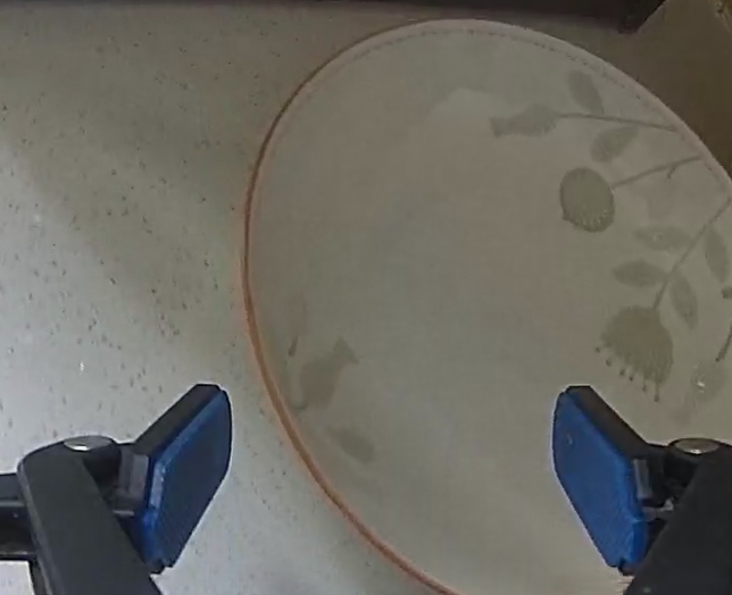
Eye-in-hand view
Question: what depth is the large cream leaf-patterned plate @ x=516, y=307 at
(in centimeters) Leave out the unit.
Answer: 26.2

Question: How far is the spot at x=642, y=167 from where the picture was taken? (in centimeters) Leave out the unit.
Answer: 28.5

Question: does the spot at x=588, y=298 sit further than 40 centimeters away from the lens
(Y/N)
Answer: N

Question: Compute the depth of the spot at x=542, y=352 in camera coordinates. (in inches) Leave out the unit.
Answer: 10.2

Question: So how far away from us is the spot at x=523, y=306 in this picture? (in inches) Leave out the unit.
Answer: 10.3

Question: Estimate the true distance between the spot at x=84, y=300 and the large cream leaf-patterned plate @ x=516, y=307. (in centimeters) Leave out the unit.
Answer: 12.9

